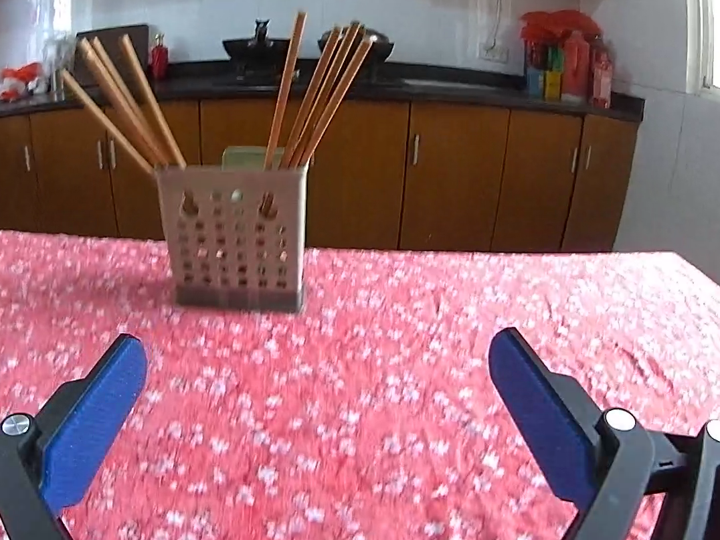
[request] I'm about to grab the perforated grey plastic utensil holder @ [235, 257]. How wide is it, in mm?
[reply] It's about 129 mm across.
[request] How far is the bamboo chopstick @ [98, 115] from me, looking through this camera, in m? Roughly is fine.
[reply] Estimated at 0.32 m.
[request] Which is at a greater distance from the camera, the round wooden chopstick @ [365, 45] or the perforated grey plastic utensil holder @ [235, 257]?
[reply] I'd go with the perforated grey plastic utensil holder.
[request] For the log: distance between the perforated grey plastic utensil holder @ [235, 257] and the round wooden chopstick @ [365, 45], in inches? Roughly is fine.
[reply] That's roughly 9 in.
